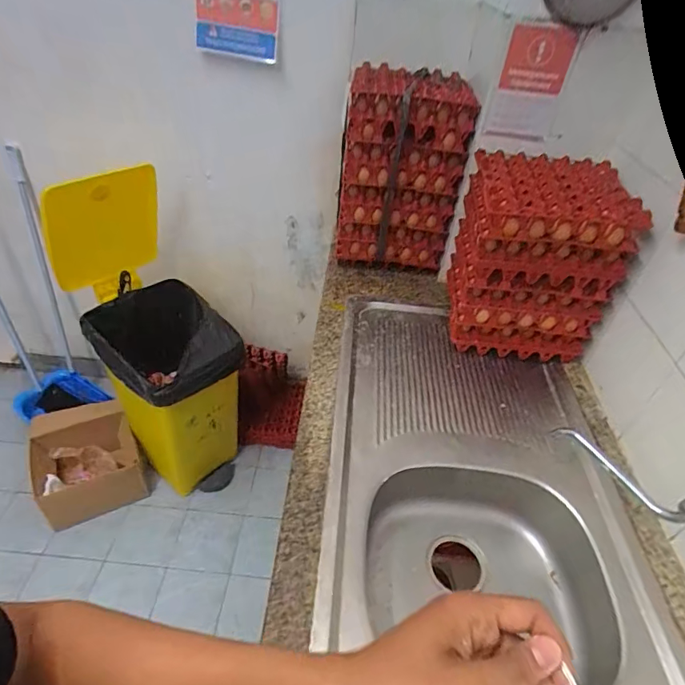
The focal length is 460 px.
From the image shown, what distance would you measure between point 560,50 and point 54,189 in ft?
3.933

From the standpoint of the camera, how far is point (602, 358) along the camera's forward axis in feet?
3.106

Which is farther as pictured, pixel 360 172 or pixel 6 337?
pixel 6 337

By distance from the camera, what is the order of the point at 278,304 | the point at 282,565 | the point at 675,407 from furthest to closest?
the point at 278,304
the point at 675,407
the point at 282,565

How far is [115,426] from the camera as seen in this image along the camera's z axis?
5.410ft

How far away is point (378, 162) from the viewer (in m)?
1.067

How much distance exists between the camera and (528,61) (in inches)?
34.31

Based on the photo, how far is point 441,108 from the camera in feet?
3.238

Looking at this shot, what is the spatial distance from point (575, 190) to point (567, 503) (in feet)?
1.897

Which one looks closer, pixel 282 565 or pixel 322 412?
pixel 282 565

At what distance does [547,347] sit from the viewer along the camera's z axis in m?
1.007

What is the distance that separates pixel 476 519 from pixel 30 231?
1.776 metres

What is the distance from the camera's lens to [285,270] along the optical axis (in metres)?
1.626

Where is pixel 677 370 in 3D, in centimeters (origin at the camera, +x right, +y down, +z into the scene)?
(55.6, 4.6, 75.9)

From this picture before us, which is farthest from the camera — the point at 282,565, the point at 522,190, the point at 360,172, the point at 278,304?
the point at 278,304

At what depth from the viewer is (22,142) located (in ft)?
4.662

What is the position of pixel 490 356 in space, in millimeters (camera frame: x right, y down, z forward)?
(331, 31, 1020)

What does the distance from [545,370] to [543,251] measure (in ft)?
0.968

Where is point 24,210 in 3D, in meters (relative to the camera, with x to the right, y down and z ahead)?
(-1.122, -0.467, 1.614)

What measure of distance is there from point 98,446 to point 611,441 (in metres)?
1.589

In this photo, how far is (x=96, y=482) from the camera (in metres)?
1.598

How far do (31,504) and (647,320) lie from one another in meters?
1.926
